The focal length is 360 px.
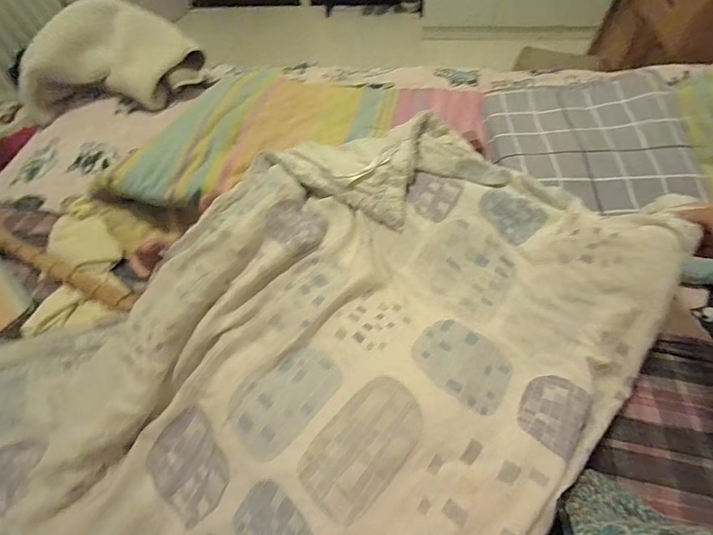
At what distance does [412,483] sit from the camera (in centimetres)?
40.5

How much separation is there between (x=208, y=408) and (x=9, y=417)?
0.330m

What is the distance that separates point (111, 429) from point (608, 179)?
0.955 m

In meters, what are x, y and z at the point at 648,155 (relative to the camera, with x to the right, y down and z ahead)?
(0.588, -0.226, 0.720)

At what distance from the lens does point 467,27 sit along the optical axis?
88.03 inches

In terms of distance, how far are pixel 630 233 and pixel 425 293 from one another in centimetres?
30.7

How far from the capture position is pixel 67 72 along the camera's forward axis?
1.007 m

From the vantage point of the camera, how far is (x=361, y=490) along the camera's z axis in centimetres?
40.6

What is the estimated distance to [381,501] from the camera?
400 mm

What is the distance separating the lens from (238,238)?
589 millimetres

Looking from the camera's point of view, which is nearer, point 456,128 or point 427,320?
point 427,320

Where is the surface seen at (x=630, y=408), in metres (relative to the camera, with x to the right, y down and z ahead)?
(0.416, 0.214, 0.546)

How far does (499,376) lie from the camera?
0.508 meters

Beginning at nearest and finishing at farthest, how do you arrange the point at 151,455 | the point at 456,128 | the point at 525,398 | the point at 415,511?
the point at 415,511, the point at 525,398, the point at 151,455, the point at 456,128

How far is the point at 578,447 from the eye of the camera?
1.424ft

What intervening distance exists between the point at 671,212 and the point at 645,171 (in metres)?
0.253

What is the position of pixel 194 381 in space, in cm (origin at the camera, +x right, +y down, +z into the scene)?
(-24.9, 17.5, 55.3)

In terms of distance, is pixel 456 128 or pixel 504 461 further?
pixel 456 128

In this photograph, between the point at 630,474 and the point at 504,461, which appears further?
the point at 630,474

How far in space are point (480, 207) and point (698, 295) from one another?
1.354ft

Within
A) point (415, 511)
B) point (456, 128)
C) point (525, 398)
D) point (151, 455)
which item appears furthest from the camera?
point (456, 128)

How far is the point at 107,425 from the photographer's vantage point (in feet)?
1.703

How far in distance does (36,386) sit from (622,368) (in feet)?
2.949
